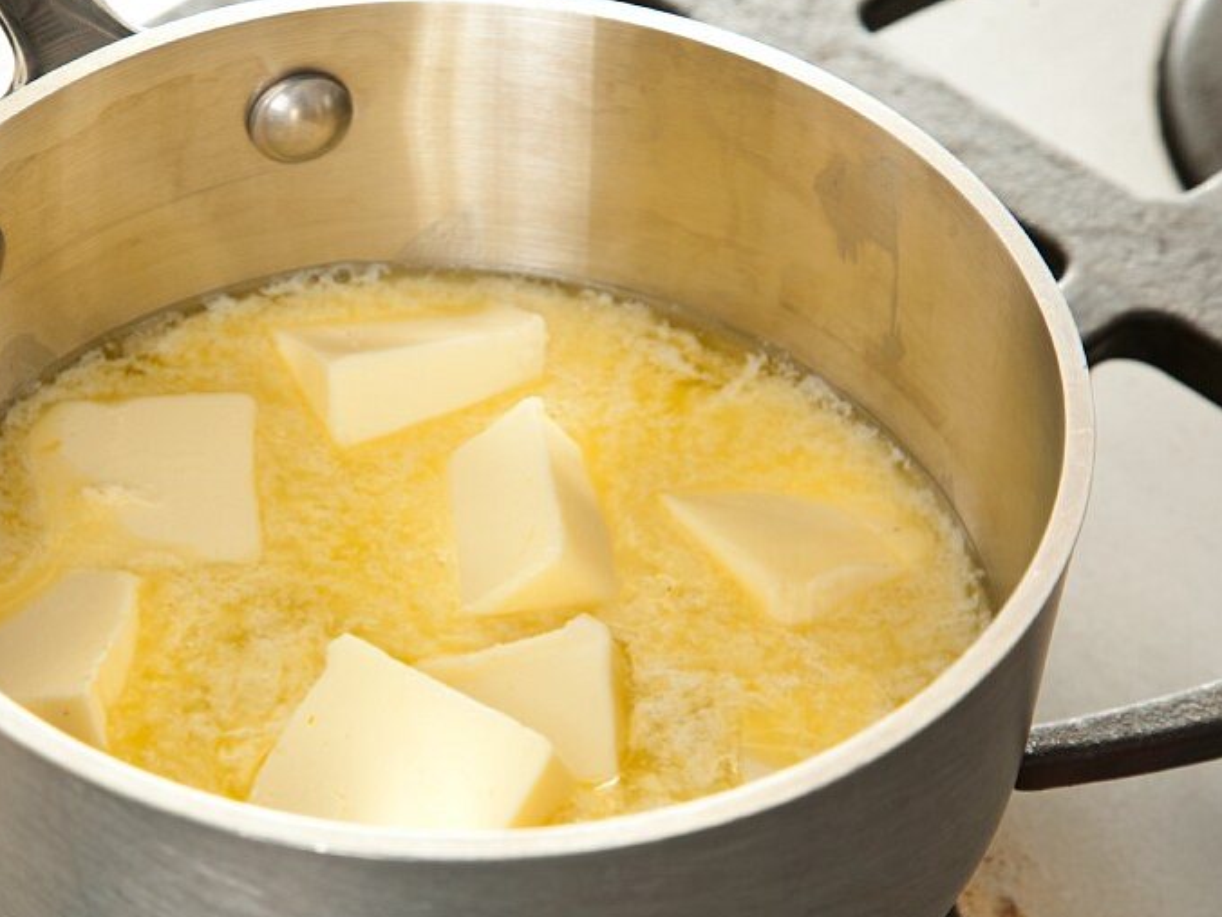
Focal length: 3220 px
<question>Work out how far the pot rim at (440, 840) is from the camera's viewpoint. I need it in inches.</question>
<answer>13.7 in.</answer>
